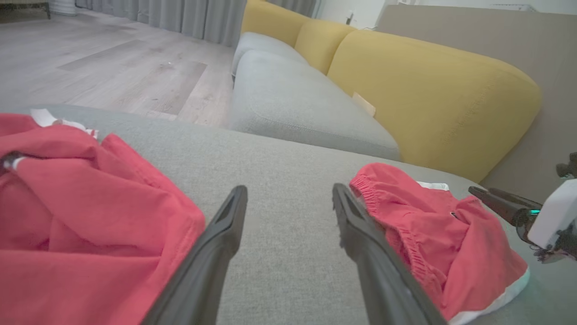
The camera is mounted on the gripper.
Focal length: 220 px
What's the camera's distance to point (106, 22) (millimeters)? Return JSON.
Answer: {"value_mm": 2318}
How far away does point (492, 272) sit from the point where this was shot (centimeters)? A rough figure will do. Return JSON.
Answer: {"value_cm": 23}
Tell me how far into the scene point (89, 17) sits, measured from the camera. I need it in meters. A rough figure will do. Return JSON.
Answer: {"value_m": 2.32}
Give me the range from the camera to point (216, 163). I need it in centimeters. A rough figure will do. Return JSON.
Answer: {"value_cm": 29}
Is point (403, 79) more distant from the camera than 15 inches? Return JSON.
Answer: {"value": true}
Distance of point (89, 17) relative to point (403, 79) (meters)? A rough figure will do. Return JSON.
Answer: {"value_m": 3.34}
